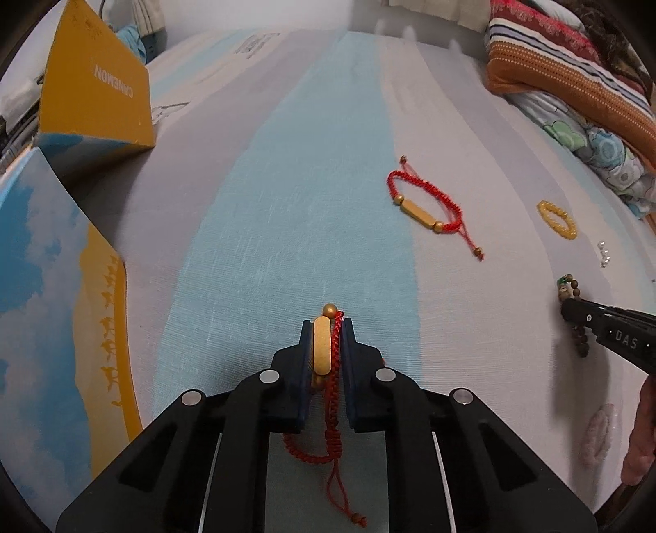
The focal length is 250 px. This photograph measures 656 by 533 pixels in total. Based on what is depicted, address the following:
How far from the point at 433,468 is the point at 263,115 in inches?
13.68

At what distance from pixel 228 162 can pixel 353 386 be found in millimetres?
216

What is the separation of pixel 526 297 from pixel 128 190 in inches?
14.63

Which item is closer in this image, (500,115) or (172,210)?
(172,210)

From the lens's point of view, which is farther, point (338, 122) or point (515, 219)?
point (338, 122)

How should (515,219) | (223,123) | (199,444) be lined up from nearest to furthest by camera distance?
(199,444)
(515,219)
(223,123)

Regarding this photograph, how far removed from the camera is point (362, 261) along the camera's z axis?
15.7cm

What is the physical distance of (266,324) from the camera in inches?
5.25

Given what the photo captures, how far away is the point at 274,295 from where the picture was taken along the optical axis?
5.60 inches

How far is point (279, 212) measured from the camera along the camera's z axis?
6.91 inches

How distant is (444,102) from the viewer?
0.353 metres

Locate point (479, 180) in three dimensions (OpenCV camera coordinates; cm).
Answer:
(16.4, -9.7, 22.2)

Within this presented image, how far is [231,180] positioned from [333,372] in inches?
6.76

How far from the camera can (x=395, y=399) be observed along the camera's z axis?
65 millimetres

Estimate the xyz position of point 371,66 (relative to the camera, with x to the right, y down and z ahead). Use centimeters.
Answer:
(10.2, -46.6, 43.0)

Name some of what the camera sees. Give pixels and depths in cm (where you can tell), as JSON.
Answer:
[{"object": "gold bar", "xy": [322, 347], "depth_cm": 10.8}, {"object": "yellow box lid marked CANEMON", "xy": [96, 82]}]

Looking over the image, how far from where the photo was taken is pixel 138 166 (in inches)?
8.33

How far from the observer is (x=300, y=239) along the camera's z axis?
0.538 ft
